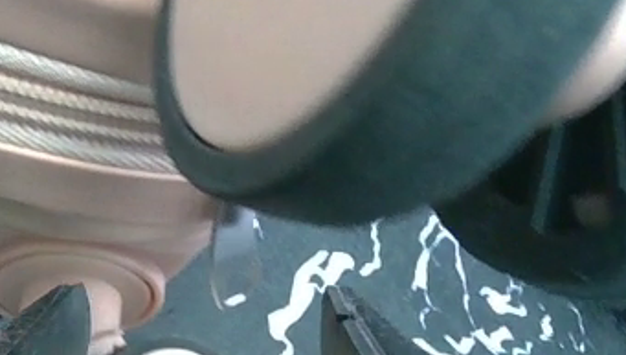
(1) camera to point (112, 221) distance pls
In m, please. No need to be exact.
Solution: The camera is 0.15 m from point (112, 221).
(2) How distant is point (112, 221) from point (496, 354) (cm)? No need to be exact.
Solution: Close to 21 cm.
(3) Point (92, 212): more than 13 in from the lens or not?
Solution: no
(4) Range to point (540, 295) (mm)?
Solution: Estimated at 353 mm.
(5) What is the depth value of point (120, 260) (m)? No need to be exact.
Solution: I'd say 0.17 m.
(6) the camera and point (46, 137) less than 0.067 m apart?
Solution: no
